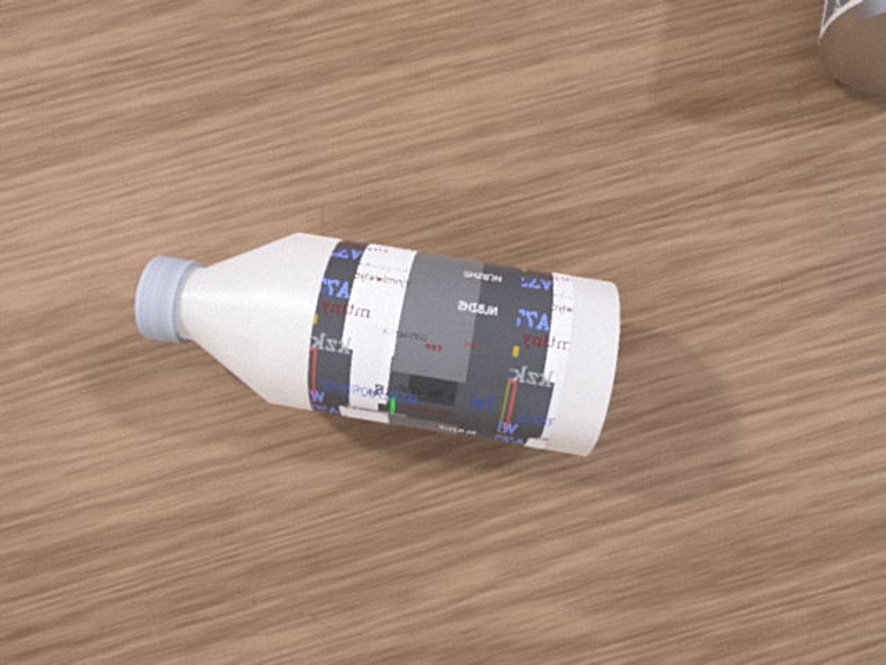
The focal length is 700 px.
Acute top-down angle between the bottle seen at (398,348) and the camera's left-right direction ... 9°
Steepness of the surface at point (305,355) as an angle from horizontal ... 29°
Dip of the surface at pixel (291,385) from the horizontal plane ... 54°
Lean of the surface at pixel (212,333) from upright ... 45°
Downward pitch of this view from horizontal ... 81°
